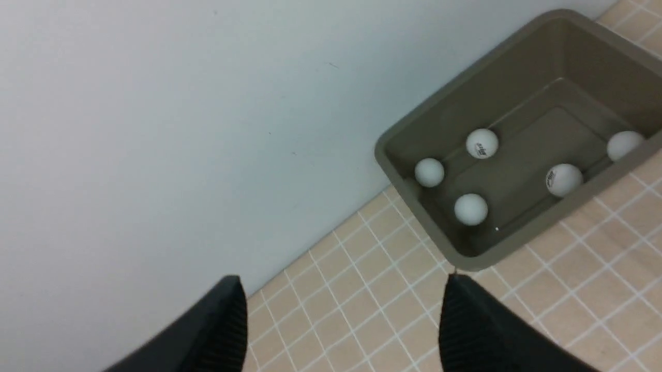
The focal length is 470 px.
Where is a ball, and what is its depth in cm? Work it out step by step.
Pixel: (469, 204)
Endpoints: (454, 209), (487, 209)
Size in the image = 487 - 454 = 33 px
Actual size: about 3.9 cm
Depth = focal length * actual size / size in the image = 470 * 3.9 / 33 = 55.5 cm
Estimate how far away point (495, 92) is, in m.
0.626
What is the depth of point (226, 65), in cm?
46.3
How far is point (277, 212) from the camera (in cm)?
63.3
